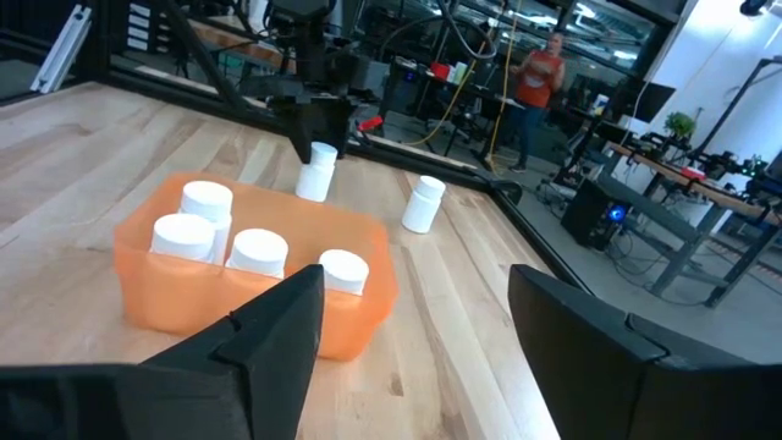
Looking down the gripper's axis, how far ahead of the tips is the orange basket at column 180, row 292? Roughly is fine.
12 cm
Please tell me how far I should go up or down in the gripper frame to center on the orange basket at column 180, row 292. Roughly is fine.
down by 7 cm
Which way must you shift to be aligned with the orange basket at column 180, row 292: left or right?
left
